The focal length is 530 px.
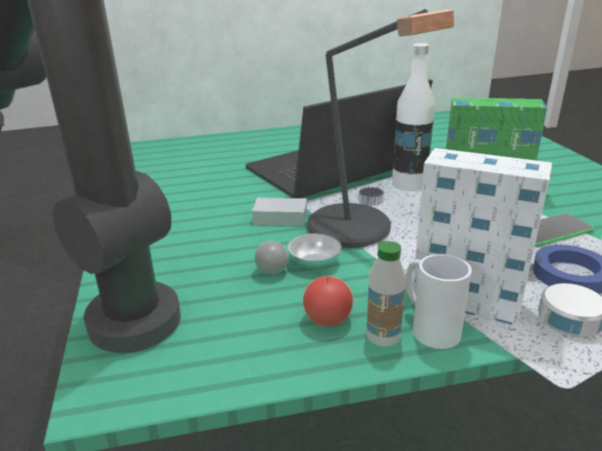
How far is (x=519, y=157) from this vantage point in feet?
3.477

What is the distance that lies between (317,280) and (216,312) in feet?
0.547

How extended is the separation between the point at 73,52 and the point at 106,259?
243 mm

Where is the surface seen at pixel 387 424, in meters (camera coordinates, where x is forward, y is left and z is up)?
(1.378, -0.221, -0.511)

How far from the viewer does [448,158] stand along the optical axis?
0.728 meters

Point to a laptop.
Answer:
[318, 144]

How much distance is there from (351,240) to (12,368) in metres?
1.208

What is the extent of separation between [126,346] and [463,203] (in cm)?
49.4

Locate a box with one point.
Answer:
(279, 212)

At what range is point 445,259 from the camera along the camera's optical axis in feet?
2.409

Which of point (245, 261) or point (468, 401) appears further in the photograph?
point (468, 401)

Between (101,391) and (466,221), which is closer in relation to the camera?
(101,391)

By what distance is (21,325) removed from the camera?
5.744 ft

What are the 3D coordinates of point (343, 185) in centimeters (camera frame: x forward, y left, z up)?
(99.7, -7.9, 7.4)

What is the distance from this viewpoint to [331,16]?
1.487 m

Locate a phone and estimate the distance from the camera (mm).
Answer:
[560,229], 995 mm

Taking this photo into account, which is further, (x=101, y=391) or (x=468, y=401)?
(x=468, y=401)

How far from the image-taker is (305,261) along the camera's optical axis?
2.879ft

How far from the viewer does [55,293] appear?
1.913m

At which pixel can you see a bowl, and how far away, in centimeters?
(314,251), 94.8 centimeters

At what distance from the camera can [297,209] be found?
103.7 centimetres
